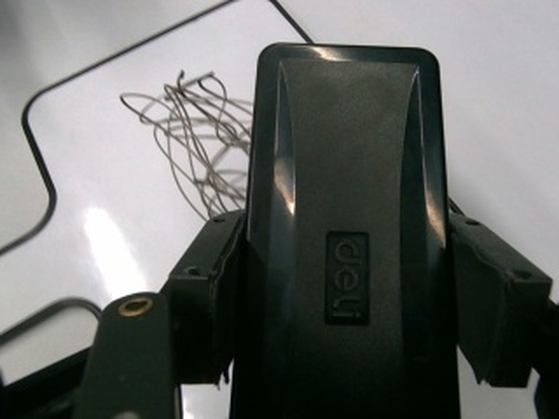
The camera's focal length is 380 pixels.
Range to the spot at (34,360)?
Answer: 17.1 centimeters
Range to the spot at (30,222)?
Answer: 19.7 centimeters
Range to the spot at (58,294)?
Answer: 17.9 centimeters
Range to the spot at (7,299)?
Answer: 18.0 centimeters
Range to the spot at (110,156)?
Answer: 20.3 centimeters
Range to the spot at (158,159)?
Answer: 19.9 centimeters
